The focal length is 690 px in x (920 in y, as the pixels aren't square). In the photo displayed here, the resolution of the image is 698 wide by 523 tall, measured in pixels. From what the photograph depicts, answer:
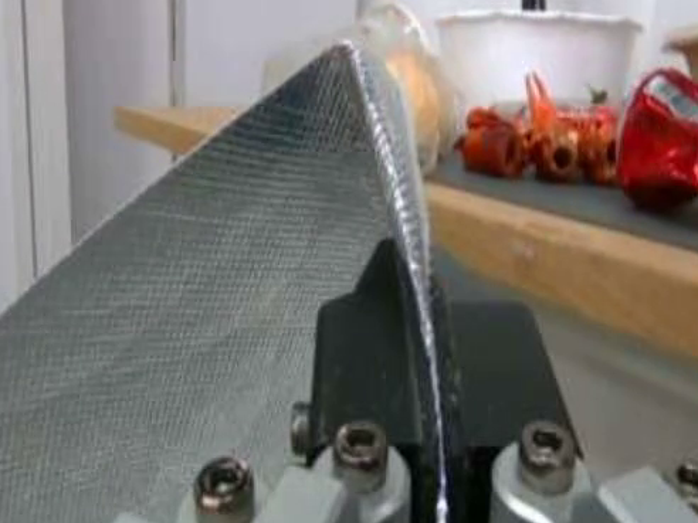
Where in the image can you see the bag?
[239, 312]

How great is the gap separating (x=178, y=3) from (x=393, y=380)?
1.22m

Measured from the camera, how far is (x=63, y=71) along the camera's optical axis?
1.06 meters

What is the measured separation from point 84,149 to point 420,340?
1163 millimetres

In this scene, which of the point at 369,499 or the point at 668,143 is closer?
the point at 369,499

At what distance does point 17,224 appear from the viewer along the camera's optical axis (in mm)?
1034

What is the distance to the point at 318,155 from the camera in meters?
0.16

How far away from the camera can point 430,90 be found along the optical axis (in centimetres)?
47.3

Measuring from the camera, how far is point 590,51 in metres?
0.68

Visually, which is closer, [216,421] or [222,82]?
[216,421]

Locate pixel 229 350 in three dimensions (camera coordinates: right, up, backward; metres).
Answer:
(-0.029, -0.017, -0.170)

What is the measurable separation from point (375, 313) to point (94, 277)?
0.242ft

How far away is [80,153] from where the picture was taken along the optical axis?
1171mm

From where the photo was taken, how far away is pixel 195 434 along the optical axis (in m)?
0.17

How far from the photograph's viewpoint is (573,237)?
279mm

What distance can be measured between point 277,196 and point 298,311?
2.2cm

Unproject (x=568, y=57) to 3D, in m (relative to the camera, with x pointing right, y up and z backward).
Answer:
(0.218, 0.151, -0.681)

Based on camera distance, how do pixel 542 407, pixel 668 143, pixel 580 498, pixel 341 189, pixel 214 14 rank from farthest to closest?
pixel 214 14, pixel 668 143, pixel 341 189, pixel 542 407, pixel 580 498
